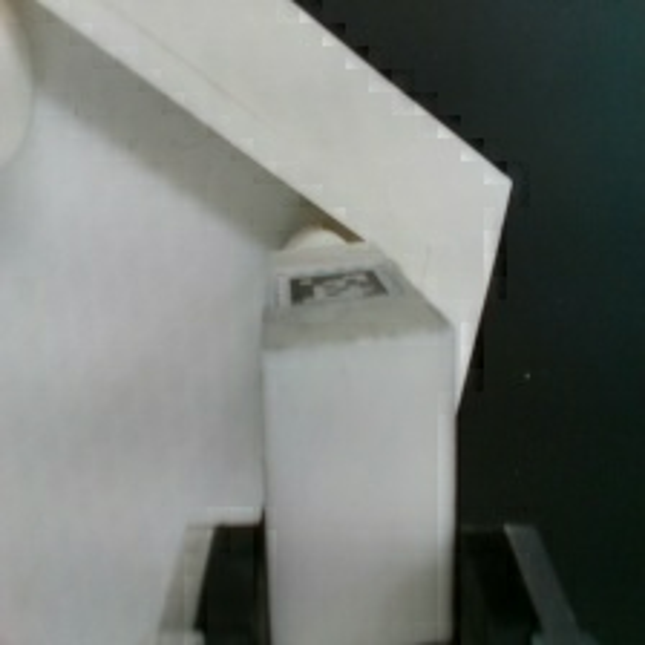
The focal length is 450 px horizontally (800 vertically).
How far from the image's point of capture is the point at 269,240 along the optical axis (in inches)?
6.35

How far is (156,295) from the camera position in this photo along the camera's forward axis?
6.24 inches

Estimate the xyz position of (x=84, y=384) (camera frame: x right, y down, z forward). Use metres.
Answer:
(-0.084, 0.013, 0.158)

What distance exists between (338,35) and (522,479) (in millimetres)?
121

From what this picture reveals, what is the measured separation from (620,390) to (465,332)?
0.088 m

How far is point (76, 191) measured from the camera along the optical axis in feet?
0.498

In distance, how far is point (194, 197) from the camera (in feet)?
0.514

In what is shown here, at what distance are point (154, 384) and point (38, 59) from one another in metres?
0.069

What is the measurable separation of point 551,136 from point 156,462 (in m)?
0.161

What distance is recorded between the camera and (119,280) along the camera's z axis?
15.6 cm

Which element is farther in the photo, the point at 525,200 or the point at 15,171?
the point at 525,200

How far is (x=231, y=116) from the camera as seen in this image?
130mm

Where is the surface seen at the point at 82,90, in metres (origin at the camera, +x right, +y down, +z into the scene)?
(-0.080, -0.042, 0.149)

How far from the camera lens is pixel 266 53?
130 millimetres

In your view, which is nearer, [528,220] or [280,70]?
[280,70]

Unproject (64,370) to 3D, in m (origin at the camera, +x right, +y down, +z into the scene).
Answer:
(-0.090, 0.010, 0.157)

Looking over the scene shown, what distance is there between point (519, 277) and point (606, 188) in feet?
0.128

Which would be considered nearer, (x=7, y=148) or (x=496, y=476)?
(x=7, y=148)

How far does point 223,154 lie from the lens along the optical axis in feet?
0.513

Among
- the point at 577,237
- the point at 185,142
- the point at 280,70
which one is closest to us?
the point at 280,70

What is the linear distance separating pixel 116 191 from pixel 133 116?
0.050 feet

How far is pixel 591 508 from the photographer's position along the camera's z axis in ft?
0.622

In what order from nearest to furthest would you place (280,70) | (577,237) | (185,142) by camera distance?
(280,70) < (185,142) < (577,237)
